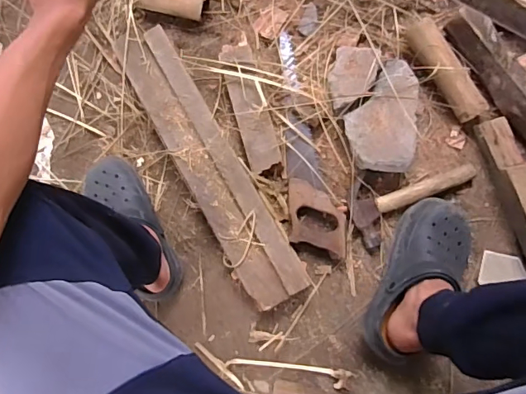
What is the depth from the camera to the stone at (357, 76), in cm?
78.5
